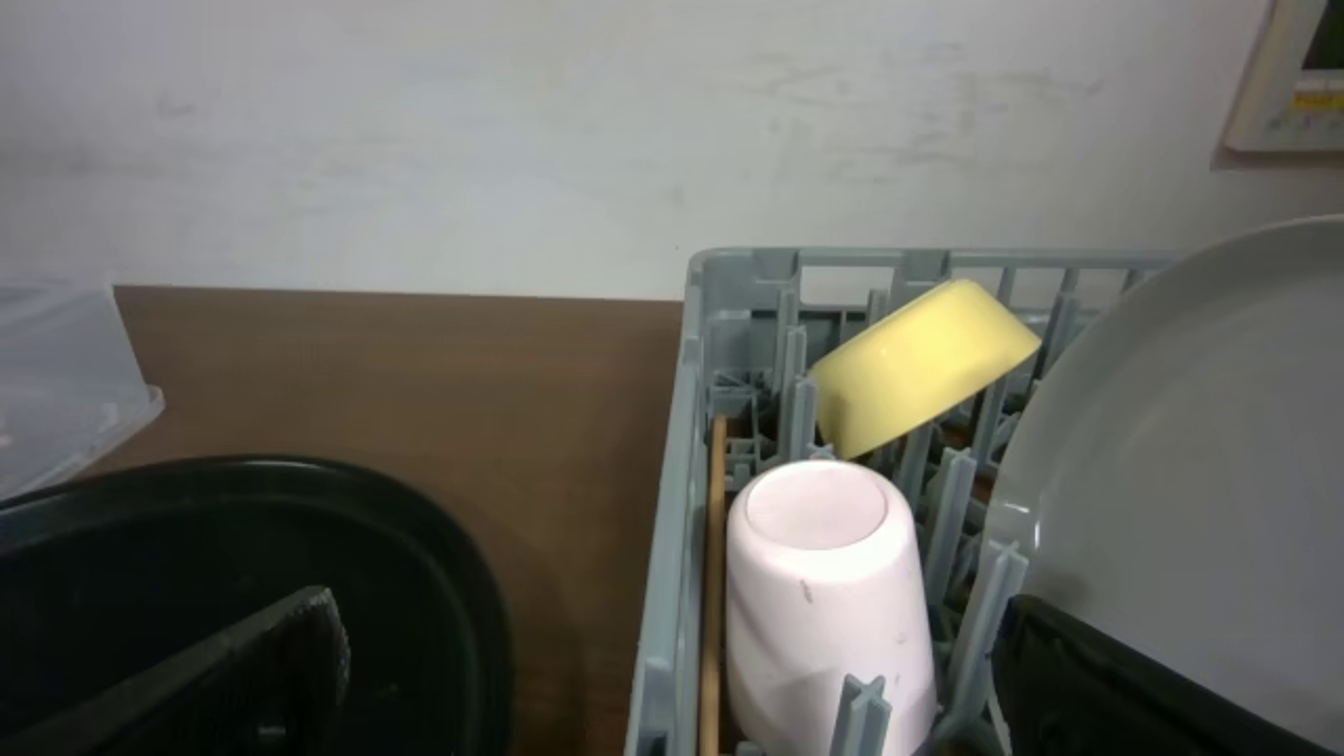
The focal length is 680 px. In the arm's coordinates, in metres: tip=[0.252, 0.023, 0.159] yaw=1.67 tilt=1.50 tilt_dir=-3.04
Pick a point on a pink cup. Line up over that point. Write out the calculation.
Pink cup: pixel (824, 586)
Going straight down, the gripper lands: below the image
Error right in the image ≈ 0.043 m
Error up in the image ≈ 0.079 m
Image right, in the arm's axes = (cos(yaw), sin(yaw)) = (cos(1.67), sin(1.67)) = (-0.099, 0.995)
Image up, in the arm's axes = (-sin(yaw), cos(yaw)) = (-0.995, -0.099)
Move = error right × image right + error up × image up = 0.043 × (-0.099, 0.995) + 0.079 × (-0.995, -0.099) = (-0.083, 0.035) m
Target = tip + move = (0.252, 0.023) + (-0.083, 0.035) = (0.169, 0.058) m
Distance to move = √((-0.083)² + 0.035²) = 0.090 m
Lined up before the move (within 0.02 m)? 0.090 ≥ 0.02, so no
